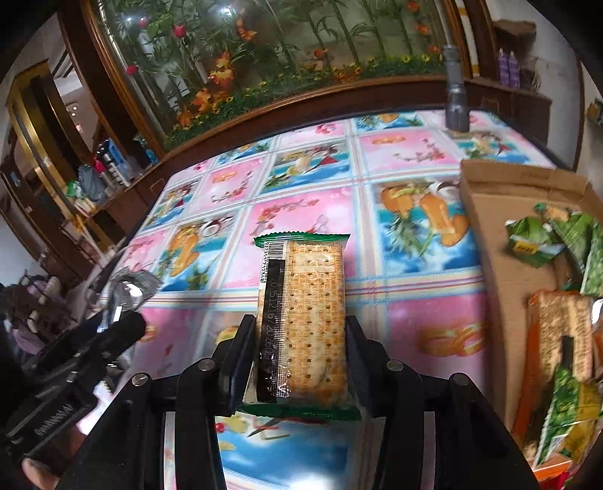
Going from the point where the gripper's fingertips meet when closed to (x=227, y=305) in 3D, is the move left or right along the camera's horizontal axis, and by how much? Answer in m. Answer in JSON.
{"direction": "left", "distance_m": 0.063}

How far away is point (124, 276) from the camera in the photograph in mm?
132

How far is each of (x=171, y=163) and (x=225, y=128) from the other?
16.32 inches

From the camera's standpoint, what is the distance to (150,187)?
117.8 centimetres

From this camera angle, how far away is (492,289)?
10.5 centimetres

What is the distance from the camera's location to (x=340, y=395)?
0.093m

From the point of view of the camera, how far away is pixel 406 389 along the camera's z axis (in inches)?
2.42

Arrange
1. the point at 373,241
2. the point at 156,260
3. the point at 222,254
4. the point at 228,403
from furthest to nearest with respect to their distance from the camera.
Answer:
the point at 156,260
the point at 222,254
the point at 373,241
the point at 228,403

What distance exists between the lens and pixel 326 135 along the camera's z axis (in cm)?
36.8

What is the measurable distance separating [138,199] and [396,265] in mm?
1504

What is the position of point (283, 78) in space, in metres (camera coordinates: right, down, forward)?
(-0.069, -0.910, 0.893)

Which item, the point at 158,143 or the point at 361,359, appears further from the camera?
the point at 158,143

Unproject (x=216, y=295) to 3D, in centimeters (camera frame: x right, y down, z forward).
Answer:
(-7.7, 3.3, 20.8)

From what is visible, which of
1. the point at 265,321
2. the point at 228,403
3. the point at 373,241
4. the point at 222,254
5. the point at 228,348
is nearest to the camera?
the point at 228,403

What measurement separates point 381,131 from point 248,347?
38.5cm

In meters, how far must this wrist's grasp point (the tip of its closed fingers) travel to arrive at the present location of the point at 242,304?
0.079

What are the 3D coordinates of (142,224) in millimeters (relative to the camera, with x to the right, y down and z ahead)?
(-346, -81, 427)

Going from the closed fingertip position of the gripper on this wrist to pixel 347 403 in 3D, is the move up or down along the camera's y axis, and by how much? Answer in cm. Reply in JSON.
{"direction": "down", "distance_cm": 3.0}

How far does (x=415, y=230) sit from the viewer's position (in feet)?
0.590

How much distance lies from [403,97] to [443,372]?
3.994 ft

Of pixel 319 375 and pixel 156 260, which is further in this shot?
pixel 156 260

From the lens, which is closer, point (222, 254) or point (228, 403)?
point (228, 403)

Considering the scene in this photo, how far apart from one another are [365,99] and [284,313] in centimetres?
115.6

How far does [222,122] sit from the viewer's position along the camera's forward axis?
1.019 metres

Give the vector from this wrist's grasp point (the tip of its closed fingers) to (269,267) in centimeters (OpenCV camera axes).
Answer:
(-1.7, -3.3, 0.2)

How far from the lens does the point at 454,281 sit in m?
0.140

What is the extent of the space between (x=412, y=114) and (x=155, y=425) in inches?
20.56
